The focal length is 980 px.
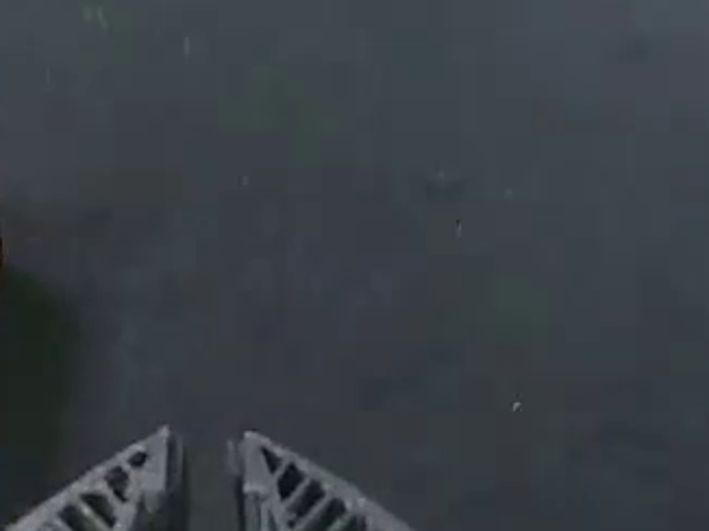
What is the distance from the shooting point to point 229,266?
28.3cm

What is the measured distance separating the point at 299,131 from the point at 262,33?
0.047 m

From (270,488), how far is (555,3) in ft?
0.954

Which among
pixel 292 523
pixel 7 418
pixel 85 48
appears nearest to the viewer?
pixel 292 523

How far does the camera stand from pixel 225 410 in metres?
0.256

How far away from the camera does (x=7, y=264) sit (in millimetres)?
279

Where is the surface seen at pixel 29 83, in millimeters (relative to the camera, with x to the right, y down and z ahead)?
(-106, -59, 317)

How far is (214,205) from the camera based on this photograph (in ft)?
0.970

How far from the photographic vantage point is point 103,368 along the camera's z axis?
0.853 ft

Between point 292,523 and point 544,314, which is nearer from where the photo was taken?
point 292,523

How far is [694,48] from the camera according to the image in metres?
0.361

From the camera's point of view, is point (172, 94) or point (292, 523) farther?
point (172, 94)

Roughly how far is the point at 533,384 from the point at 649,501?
42 millimetres

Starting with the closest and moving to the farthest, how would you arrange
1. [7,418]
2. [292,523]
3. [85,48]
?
[292,523] < [7,418] < [85,48]

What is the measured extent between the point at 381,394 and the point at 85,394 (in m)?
0.079

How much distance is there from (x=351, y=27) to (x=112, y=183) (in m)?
0.107

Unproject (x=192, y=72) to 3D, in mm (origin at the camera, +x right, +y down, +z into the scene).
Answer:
(-54, -64, 326)

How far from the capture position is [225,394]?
0.258 metres

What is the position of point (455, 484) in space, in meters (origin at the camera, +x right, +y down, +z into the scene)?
(0.026, 0.056, 0.254)

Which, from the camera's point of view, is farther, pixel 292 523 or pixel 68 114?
pixel 68 114

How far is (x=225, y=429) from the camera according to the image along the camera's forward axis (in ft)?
0.830

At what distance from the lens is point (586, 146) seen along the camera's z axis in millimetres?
330

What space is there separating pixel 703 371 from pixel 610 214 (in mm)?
57
